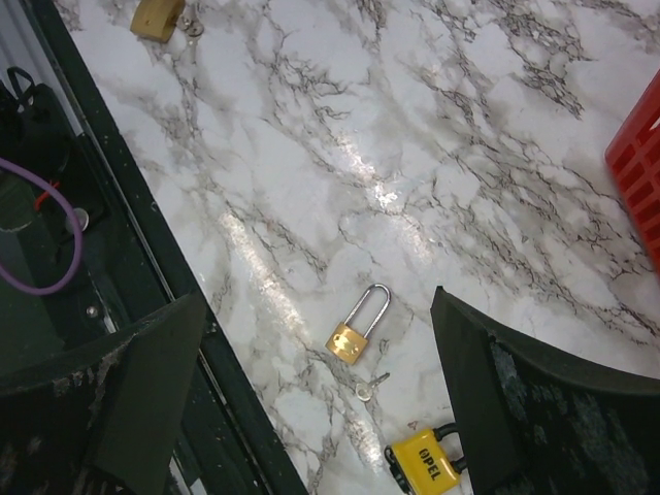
Left or right: where is the small key relative to the jaws? Reply in plain English.
Answer:
To reach the small key, the hand has to go right.
I'd like the distance from the camera to the padlock at 347,344. Reply in plain English.
Answer:
The padlock at 347,344 sits 34.9 cm from the camera.
The padlock at 347,344 sits on which side of the fingers, left or right? Reply in plain English.
Answer:
In this image, the padlock at 347,344 sits on the gripper's right.
If the gripper moves 12 cm in the direction it points, is it still short of the small key, or not? True or false?
Answer:
False.
